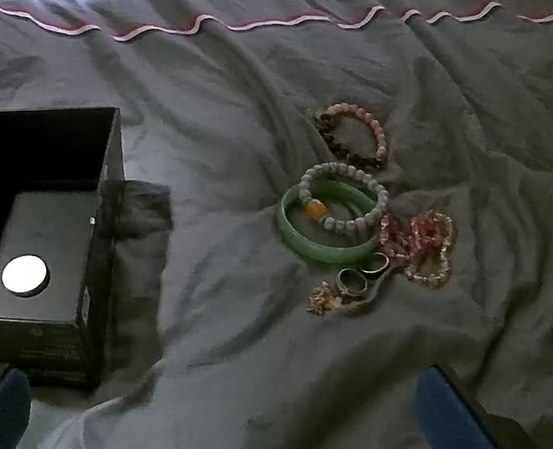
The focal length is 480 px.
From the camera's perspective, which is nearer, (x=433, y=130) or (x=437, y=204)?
(x=437, y=204)

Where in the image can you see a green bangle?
[321,238]

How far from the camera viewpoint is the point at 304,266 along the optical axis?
0.302m

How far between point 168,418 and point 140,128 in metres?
0.256

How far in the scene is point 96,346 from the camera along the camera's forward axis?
23.4 cm

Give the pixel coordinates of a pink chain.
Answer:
(423, 245)

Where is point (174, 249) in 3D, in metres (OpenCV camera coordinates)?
(-0.066, 0.016, 0.310)

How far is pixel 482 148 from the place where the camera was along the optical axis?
0.366m

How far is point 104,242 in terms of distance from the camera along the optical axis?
10.37 inches

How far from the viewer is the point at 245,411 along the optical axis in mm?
208

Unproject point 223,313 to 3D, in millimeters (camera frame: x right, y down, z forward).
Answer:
(-29, 50, 270)

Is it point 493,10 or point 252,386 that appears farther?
point 493,10

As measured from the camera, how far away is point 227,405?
0.696ft

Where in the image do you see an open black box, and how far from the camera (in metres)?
(12, 251), 0.289 metres

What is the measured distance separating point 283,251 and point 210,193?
7.6cm

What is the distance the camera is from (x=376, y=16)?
52.6 cm

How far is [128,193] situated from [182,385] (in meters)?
0.167

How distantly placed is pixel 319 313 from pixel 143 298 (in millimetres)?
104

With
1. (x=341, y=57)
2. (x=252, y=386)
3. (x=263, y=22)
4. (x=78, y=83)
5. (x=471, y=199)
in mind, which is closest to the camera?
(x=252, y=386)

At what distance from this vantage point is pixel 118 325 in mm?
264
